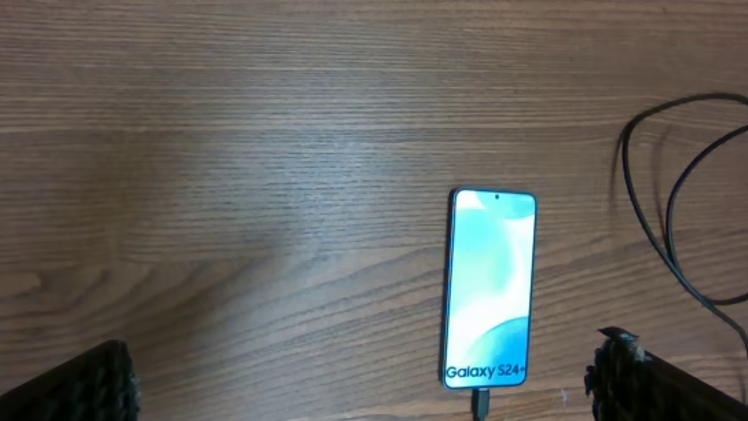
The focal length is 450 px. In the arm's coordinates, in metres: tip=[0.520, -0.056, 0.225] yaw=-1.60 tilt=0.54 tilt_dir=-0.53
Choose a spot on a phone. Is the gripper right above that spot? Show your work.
Phone: pixel (491, 248)
Spot straight below the gripper: (257, 258)
Gap right in the image ≈ 0.181 m
Gap up in the image ≈ 0.005 m
Image right, in the arm's axes = (cos(yaw), sin(yaw)) = (cos(-1.60), sin(-1.60)) = (-0.029, -1.000)
Image up, in the arm's axes = (-sin(yaw), cos(yaw)) = (1.000, -0.029)
Move = gap right × image right + gap up × image up = 0.181 × (-0.029, -1.000) + 0.005 × (1.000, -0.029) = (0.000, -0.181) m
New position = tip + move = (0.520, -0.056) + (0.000, -0.181) = (0.520, -0.237) m
Distance to move = √(0.000² + (-0.181)²) = 0.181 m
Lined up (within 0.02 m)? 0.181 ≥ 0.02, so no
